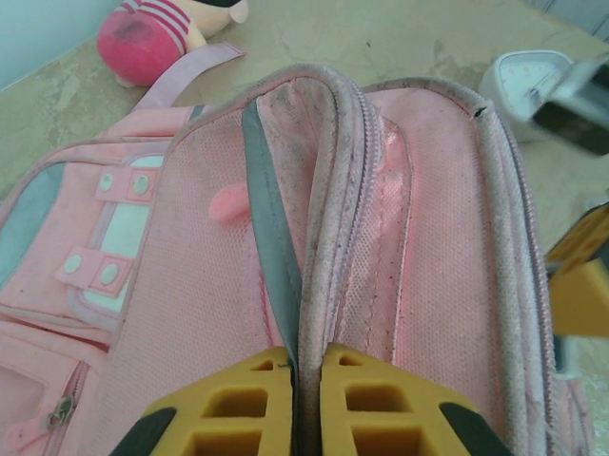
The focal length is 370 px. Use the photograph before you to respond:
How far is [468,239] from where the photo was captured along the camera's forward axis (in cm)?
10.1

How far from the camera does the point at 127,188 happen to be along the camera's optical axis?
266mm

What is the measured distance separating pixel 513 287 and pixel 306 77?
8.6cm

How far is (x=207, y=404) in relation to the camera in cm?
6.7

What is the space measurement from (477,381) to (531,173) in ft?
1.219

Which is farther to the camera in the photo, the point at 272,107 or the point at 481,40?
the point at 481,40

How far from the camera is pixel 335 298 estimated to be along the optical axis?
87mm

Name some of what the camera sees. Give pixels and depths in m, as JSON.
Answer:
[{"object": "white rounded-square box", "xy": [525, 80], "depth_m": 0.390}]

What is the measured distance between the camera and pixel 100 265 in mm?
246

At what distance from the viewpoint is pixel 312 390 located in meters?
0.077

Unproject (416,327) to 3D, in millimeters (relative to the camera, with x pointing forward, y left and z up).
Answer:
(97, -30, -26)

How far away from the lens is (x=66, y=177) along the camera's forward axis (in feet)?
0.928

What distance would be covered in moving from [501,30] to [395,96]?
1.526 feet

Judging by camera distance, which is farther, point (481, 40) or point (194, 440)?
point (481, 40)

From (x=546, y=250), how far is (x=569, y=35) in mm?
323

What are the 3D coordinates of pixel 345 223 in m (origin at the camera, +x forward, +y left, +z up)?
(0.091, -0.011, 0.001)

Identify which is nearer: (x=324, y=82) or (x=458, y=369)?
(x=458, y=369)

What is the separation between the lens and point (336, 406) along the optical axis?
0.206ft
